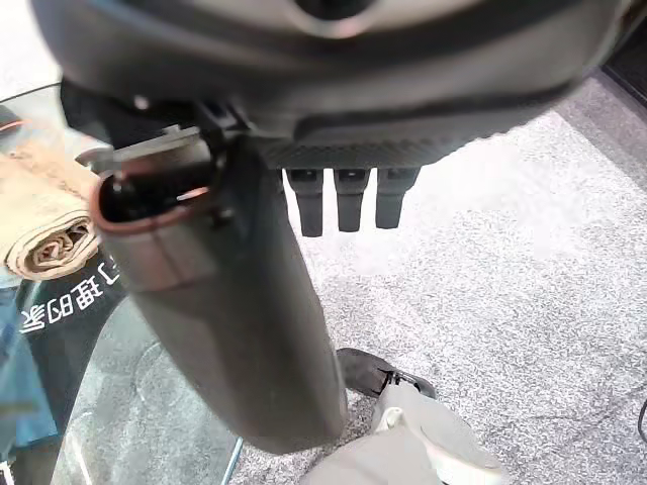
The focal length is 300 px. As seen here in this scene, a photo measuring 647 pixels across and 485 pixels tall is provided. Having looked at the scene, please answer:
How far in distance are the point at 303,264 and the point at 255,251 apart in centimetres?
2.3

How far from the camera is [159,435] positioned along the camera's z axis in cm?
52.0

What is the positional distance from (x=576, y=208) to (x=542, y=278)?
7.00 inches

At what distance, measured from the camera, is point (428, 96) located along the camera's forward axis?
0.05 m

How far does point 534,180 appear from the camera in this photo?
66.2cm

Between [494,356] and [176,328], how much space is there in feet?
2.08

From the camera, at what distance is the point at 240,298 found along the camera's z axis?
0.07m

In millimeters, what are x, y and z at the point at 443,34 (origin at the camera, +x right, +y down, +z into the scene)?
(17, -31, 44)

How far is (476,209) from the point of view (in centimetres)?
65.0

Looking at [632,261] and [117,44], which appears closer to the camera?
[117,44]

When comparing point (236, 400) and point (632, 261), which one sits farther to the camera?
point (632, 261)

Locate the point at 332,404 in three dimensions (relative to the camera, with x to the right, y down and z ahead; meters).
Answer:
(0.003, 0.050, 0.100)

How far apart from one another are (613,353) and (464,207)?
376mm

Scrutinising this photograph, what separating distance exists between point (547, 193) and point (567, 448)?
0.48 m

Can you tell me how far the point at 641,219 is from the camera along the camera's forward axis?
62.2 centimetres

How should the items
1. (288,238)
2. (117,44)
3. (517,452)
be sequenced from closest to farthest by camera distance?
(117,44), (288,238), (517,452)

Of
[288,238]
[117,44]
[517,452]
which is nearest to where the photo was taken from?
[117,44]

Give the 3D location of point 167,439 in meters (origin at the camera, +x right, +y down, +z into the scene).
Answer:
(-0.267, 0.323, 0.524)

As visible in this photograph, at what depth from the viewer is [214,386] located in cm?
7.8

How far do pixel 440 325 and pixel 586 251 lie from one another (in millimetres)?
336

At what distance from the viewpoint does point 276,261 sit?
6.8 centimetres

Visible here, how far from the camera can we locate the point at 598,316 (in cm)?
57.2
